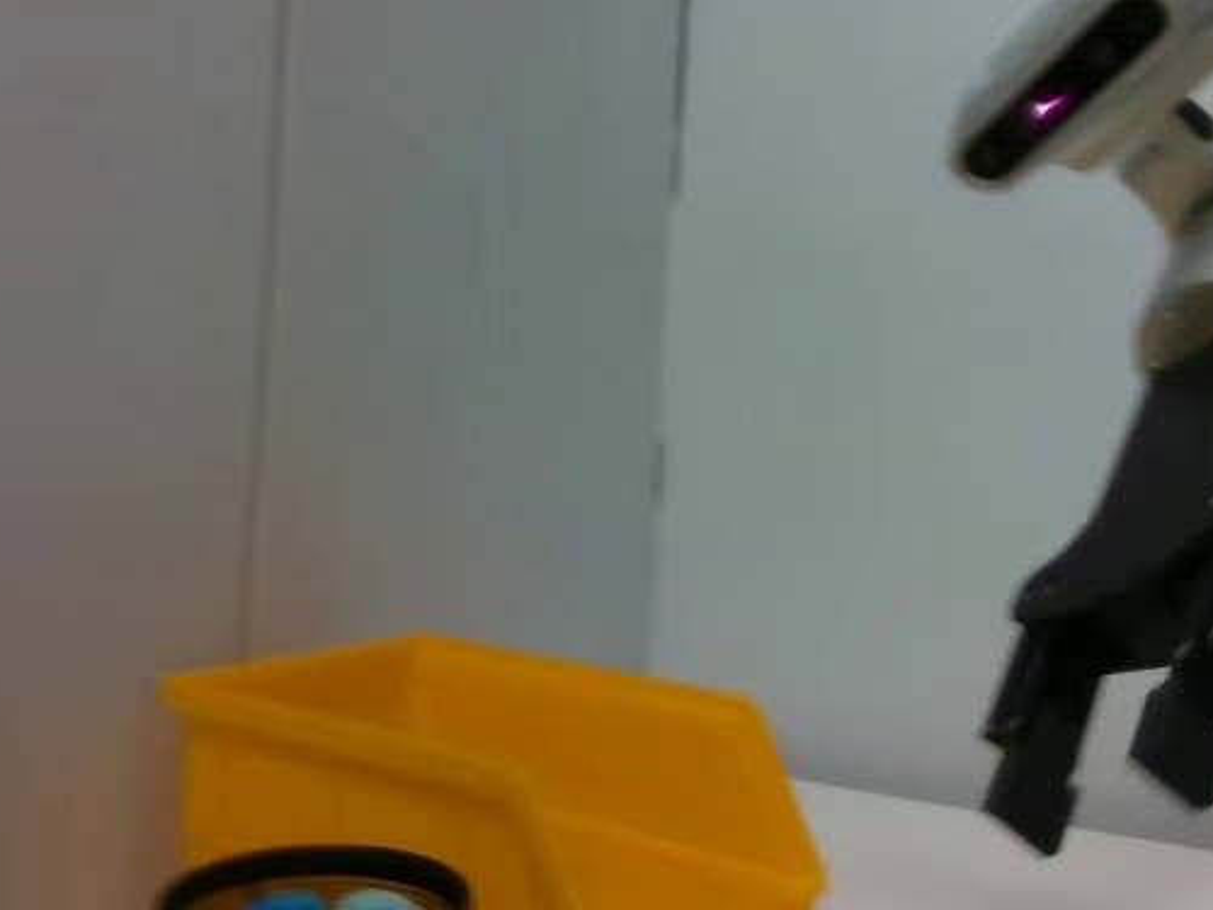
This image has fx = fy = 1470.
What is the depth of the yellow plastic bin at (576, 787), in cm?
55.4
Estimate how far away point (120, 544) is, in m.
0.567
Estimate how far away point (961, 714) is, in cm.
89.4
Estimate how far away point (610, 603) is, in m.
0.934
